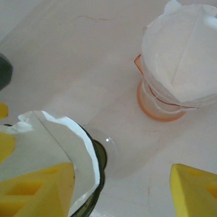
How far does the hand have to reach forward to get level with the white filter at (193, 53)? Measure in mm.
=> 129 mm
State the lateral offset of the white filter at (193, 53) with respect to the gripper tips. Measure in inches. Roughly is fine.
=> 3 in right
